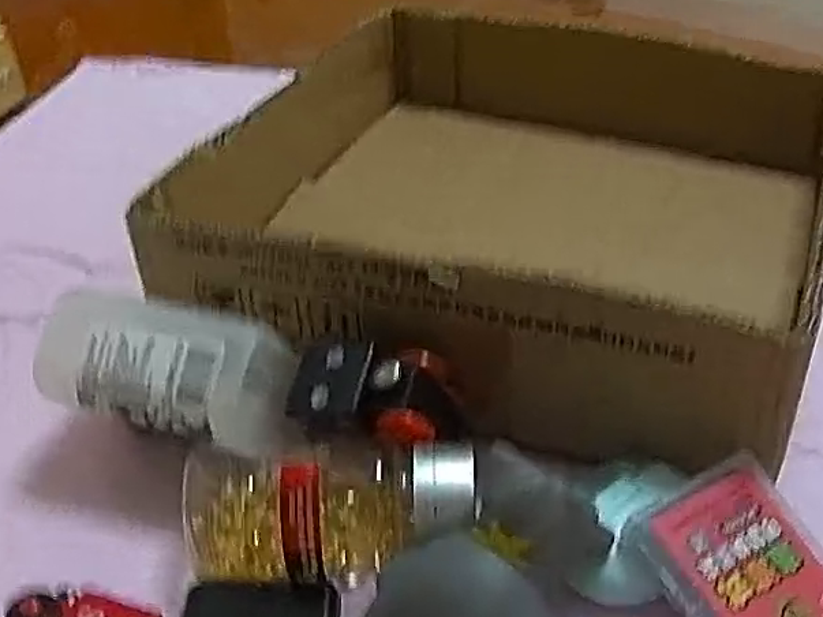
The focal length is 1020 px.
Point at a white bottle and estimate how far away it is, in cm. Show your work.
Location: (156, 365)
Opposite edges: (152, 432), (186, 306)
Apparent size = √((186 − 152)² + (432 − 306)²) = 131 px
Physical size ≈ 4.4 cm
Distance from the camera = focal length × physical size / apparent size = 1020 × 4.4 / 131 = 34.3 cm
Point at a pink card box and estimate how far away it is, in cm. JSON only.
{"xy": [770, 591], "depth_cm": 30.0}
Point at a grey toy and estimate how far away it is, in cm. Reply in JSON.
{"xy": [463, 612], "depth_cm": 28.0}
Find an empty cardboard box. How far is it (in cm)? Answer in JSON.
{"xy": [497, 337], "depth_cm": 33.7}
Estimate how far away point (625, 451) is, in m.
0.35
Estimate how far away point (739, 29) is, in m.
0.68
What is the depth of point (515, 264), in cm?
43.1
